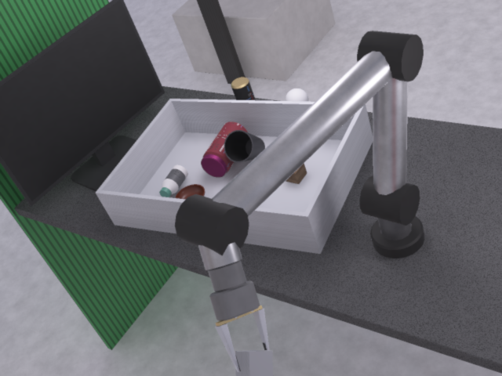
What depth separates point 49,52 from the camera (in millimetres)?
1792

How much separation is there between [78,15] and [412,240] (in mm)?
1261

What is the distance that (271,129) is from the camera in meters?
1.89

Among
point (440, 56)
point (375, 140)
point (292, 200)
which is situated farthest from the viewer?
point (440, 56)

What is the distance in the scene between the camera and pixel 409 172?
5.377 ft

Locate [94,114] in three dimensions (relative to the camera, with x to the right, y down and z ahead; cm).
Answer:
(-44.8, -21.0, 194.9)

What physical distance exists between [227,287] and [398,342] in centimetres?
117.5

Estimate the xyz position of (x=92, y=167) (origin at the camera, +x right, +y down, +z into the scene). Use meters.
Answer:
(-0.477, -0.062, 2.045)

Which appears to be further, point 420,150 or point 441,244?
point 420,150

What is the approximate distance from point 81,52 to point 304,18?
6.082 ft

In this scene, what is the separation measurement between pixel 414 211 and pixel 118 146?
102.0cm

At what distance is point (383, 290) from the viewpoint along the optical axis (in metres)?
1.40

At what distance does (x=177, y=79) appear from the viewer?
3808 mm

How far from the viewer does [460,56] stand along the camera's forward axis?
318.0 centimetres

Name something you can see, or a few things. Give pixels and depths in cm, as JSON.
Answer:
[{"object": "cup", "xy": [242, 146], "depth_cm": 184.8}, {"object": "monitor", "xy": [76, 104], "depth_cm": 189.6}]

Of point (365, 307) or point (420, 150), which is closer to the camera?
point (365, 307)

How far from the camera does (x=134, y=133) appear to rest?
7.007 ft

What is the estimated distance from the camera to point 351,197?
1.63 meters
